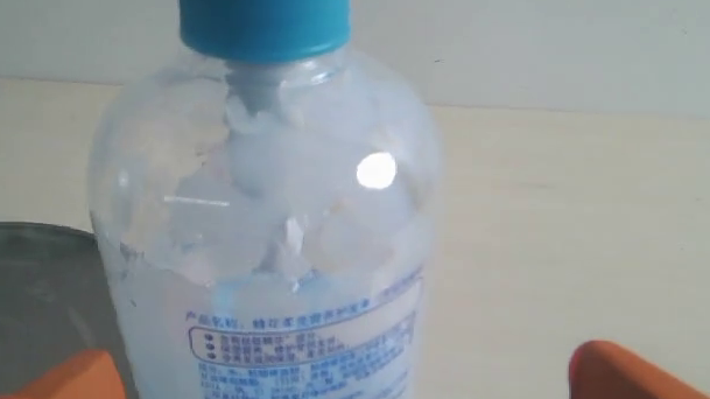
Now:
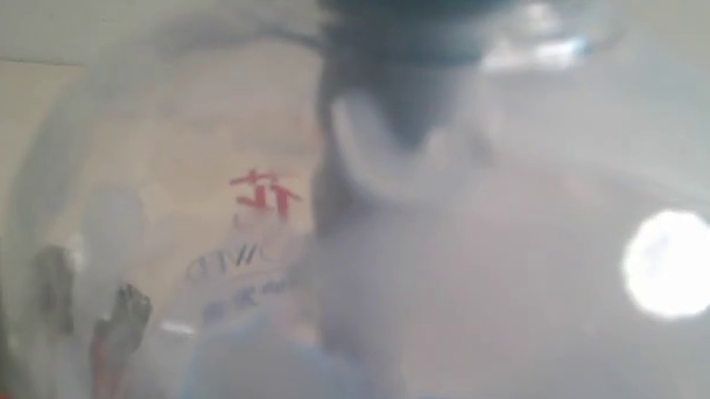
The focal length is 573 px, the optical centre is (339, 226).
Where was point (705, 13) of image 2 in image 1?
[615, 31]
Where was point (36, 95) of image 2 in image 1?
[50, 110]
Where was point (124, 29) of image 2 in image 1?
[124, 53]
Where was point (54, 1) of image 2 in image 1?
[64, 31]
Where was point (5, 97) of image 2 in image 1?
[24, 113]
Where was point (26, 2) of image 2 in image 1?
[40, 32]
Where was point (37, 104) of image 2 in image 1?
[52, 118]
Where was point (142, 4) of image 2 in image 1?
[140, 32]
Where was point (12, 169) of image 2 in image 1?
[34, 172]
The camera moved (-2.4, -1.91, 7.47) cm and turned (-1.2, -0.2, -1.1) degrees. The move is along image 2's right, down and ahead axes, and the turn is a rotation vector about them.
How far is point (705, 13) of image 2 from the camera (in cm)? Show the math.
Same point in image 1: (615, 31)
Lens distortion: small
With the camera's turn undone = (615, 31) rotated by (1.2, 0.2, 1.1) degrees = (623, 23)
Disparity in x = 623 - 705 = -82 px
Pixels from centre = 623 - 339 = 284 px
Depth = (focal length * move right - pixels from centre * move ahead) / disparity = (573 * (-2.4) - 284 * 7.47) / (-82) = (-1375.2 - 2121.48) / (-82) = -3496.68 / (-82) = 42.6 cm
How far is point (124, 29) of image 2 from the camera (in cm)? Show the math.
Same point in image 1: (124, 53)
Lens distortion: small
With the camera's turn undone = (124, 53) rotated by (1.2, 0.2, 1.1) degrees = (128, 36)
Disparity in y = 36 - 29 = 7 px, too small to triangulate
Estimated depth: about 46.3 cm
